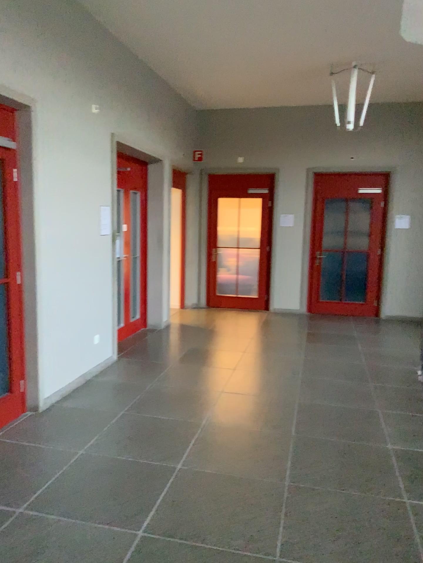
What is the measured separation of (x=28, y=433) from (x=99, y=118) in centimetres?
302

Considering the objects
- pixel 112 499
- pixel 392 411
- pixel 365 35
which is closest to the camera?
pixel 112 499

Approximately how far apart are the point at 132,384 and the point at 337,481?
7.22ft

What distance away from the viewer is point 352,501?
2.69 metres

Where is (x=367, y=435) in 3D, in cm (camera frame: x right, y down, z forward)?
(119, 121, 354)

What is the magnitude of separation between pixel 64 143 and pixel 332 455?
331 centimetres

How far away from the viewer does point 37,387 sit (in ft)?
12.5

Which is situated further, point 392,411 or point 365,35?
point 365,35

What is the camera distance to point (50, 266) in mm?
3979

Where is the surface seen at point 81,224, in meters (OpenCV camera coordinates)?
(-1.24, -0.49, 4.50)

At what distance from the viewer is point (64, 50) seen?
400 cm

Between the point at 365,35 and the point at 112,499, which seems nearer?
the point at 112,499

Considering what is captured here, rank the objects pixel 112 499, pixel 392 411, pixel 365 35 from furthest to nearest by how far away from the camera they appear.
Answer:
pixel 365 35 > pixel 392 411 > pixel 112 499

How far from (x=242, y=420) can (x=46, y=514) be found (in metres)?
1.68

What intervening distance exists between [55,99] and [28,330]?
1914 millimetres

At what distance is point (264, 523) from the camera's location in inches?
97.7

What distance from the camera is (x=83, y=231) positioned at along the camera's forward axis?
456 centimetres

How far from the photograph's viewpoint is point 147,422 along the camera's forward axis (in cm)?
364

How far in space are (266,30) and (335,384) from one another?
140 inches

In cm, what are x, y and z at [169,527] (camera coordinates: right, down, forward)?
(-21, 131, 242)

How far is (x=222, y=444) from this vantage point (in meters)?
3.32

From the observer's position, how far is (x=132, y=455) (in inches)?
123
